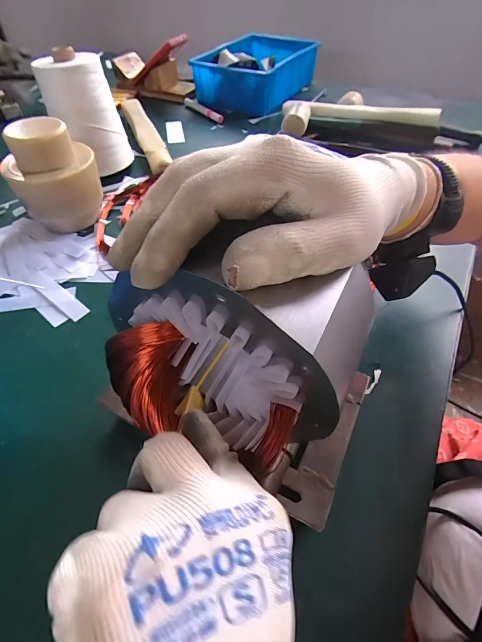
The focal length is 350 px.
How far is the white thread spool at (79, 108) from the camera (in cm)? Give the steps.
Edge pixels: (58, 49), (104, 177)
Actual size ≈ 21.5 cm
Size in the image = √((104 − 58)² + (177 − 49)²) = 136 px
Distance = focal length × actual size / size in the image = 350 × 21.5 / 136 = 55.3 cm
